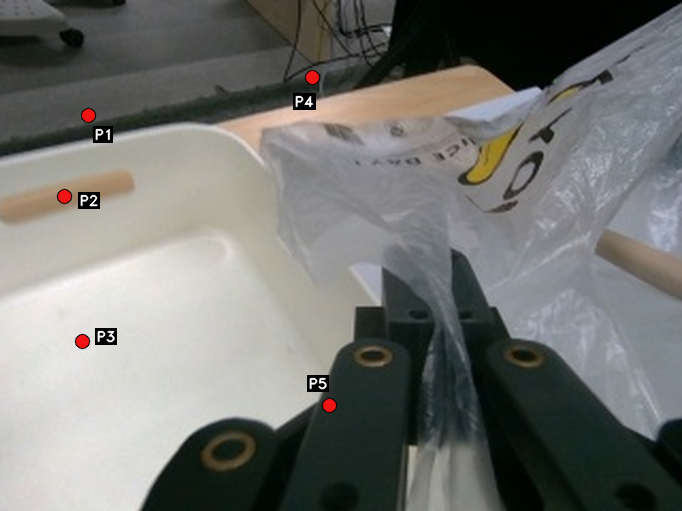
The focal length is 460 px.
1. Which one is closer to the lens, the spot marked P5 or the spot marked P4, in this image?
spot marked P5
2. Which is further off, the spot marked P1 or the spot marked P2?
spot marked P1
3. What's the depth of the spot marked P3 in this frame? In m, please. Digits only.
0.29
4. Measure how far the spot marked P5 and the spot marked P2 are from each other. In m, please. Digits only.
0.27
